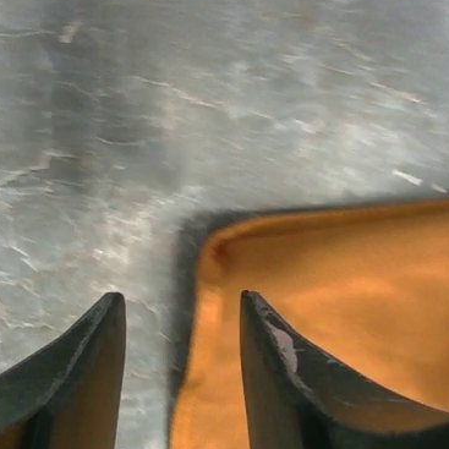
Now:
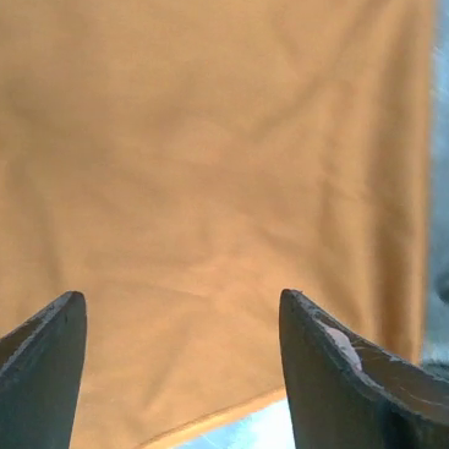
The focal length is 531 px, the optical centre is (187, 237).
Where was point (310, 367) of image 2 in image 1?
on the gripper
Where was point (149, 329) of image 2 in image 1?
out of view
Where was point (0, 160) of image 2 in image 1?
hidden
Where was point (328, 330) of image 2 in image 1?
on the gripper
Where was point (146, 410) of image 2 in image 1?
out of view
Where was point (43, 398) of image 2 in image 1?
on the gripper
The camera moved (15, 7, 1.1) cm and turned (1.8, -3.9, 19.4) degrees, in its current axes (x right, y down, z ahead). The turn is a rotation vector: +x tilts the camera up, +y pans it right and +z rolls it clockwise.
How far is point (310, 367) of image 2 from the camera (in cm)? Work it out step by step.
Match in image 1: it moves with the camera, so can't triangulate
Depth by eye ≈ 10.9 cm
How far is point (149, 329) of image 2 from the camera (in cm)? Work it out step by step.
Match in image 1: out of view, so can't triangulate
Depth by eye ≈ 26.7 cm
